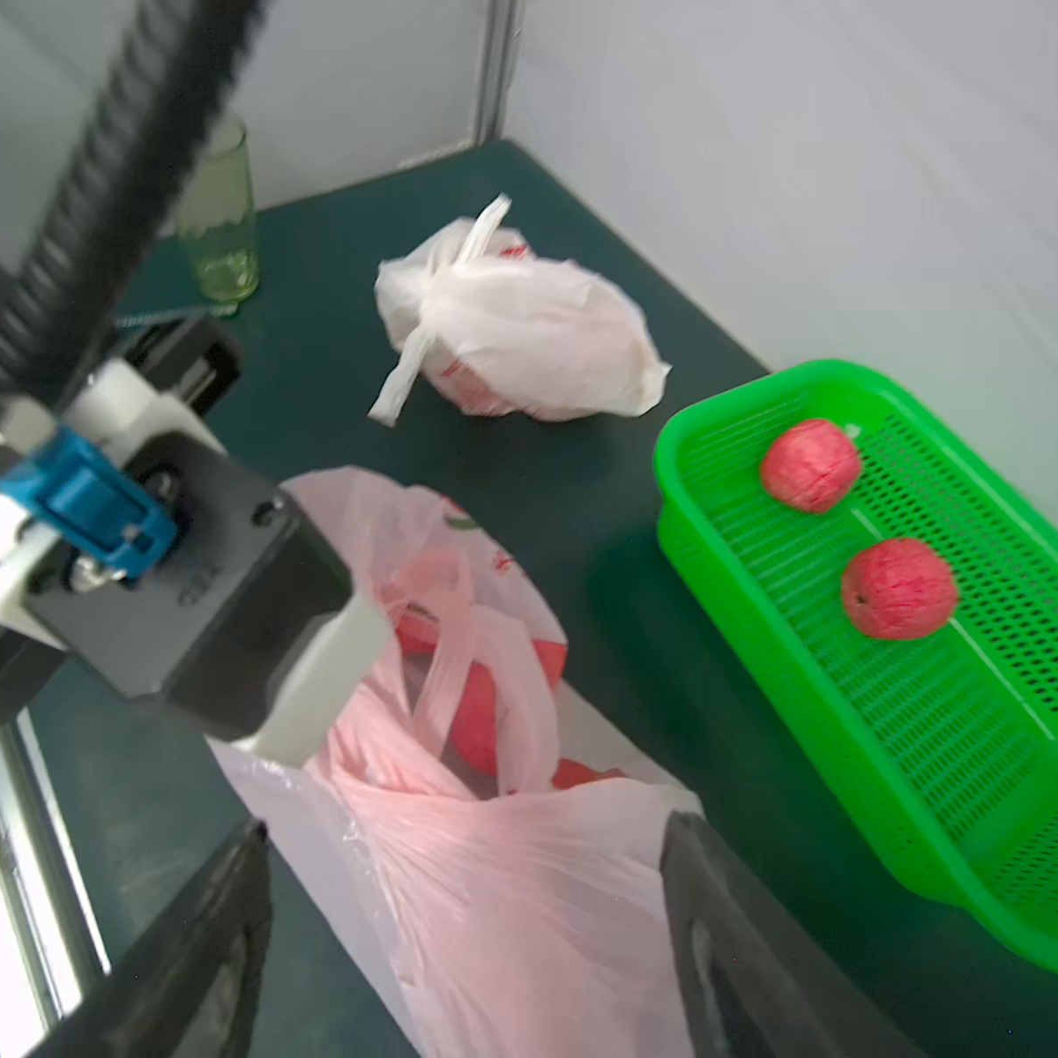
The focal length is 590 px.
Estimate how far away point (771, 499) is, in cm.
56.0
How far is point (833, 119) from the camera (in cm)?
51.7
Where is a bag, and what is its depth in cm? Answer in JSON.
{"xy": [515, 328], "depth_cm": 47.8}
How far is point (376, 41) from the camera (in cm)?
64.1
